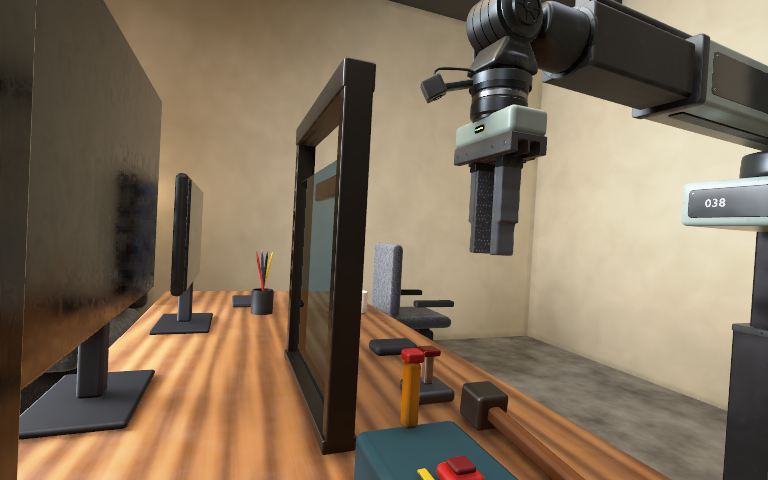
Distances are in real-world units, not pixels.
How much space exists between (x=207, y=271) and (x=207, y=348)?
241.8 centimetres

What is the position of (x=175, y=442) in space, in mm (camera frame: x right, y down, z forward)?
(-349, 339, 668)

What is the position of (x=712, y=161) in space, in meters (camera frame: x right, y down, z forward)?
(2.387, -0.570, 2.902)

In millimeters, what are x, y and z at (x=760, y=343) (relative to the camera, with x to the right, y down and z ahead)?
(845, 232, 896)

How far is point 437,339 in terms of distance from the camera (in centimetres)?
420.0

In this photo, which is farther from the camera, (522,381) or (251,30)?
(251,30)

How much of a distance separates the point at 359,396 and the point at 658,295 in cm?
325.2

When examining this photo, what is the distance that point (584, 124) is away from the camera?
3.989 m

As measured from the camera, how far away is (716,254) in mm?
2851

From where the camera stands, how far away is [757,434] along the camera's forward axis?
35.19 inches

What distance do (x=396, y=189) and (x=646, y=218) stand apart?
2.192 metres

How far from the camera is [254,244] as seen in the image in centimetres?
351.9

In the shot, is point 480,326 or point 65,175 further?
point 480,326

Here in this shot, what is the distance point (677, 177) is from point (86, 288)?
376.6cm

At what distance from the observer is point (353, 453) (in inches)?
26.15

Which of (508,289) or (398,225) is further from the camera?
(508,289)

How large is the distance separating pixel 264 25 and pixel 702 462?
4283 mm

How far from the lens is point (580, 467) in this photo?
2.164 ft

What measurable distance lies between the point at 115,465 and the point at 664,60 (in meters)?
0.962

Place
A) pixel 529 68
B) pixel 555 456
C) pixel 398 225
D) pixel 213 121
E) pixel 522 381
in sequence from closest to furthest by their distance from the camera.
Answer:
pixel 529 68
pixel 555 456
pixel 522 381
pixel 213 121
pixel 398 225

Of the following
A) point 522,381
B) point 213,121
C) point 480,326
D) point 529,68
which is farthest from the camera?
point 480,326

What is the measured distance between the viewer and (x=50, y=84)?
1.643 feet

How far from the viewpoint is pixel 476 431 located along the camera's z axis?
0.763 m
